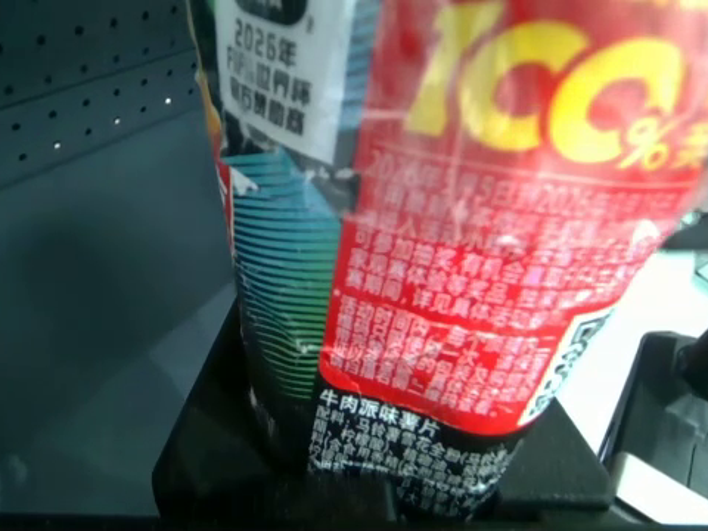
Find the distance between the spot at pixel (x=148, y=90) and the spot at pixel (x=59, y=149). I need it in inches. Approximately 3.2 inches.
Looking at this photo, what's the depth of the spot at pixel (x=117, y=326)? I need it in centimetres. Around 26.2 centimetres.
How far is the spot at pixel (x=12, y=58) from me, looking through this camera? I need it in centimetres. 25.4 centimetres, roughly.
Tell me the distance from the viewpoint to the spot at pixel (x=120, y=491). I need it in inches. About 8.2 inches.
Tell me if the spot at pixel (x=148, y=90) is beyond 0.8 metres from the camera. no
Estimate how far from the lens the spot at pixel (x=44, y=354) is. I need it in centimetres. That's 23.7 centimetres.
